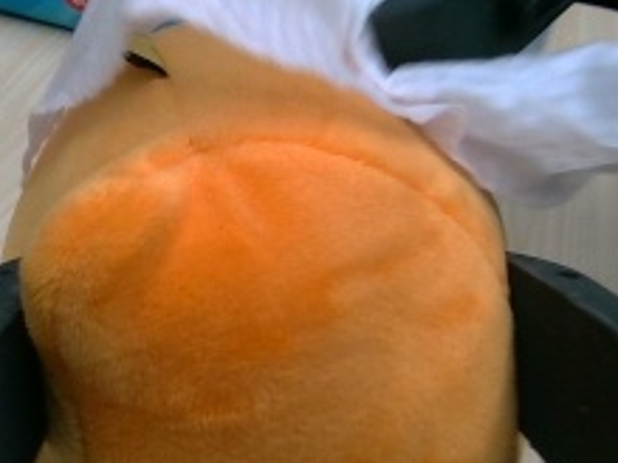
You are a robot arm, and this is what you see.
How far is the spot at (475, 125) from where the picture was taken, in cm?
9.4 cm
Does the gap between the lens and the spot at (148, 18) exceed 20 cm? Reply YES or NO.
NO
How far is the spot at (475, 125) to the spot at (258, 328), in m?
0.048 m
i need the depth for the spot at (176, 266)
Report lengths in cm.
6.5 cm
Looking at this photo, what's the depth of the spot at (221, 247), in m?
0.066 m
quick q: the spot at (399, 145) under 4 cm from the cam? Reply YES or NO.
NO
